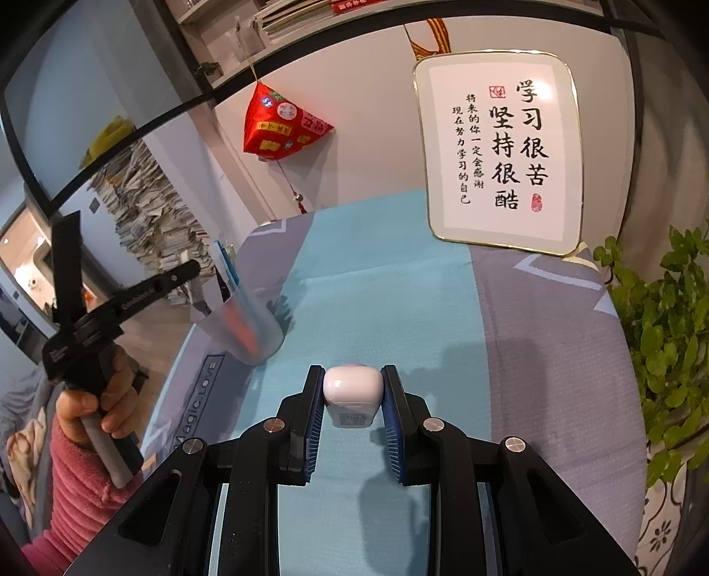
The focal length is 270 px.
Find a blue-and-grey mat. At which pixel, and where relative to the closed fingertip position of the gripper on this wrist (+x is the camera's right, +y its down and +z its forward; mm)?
[377, 284], offset (28, -58, 193)

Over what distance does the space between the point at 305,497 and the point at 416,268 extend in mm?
269

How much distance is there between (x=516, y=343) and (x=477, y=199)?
0.556 feet

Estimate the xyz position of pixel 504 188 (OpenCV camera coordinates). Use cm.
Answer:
(17.1, -12.8, 25.3)

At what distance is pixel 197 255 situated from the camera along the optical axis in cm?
109.2

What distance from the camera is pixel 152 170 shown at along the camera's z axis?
2.267 feet

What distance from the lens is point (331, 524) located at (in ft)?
0.541

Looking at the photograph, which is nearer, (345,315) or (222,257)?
(222,257)

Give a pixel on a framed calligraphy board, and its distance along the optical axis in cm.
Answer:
(501,146), 23.3 cm

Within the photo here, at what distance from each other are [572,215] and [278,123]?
1.735 ft

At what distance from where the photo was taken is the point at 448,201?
30.1 cm

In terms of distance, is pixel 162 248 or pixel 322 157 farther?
pixel 162 248

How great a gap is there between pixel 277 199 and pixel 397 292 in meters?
0.596

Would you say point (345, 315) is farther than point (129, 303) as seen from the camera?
Yes

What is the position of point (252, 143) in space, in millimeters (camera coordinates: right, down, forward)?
(-196, -311, 444)

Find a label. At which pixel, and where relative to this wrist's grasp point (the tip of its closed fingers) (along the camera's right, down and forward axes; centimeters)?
(355, 418), offset (0.0, 1.7, -1.2)

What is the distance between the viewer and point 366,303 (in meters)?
0.308

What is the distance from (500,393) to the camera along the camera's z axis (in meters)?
0.192

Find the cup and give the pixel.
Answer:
(239,324)

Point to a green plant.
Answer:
(665, 332)

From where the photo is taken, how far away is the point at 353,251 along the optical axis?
380 mm

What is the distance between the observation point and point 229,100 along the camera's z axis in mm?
500
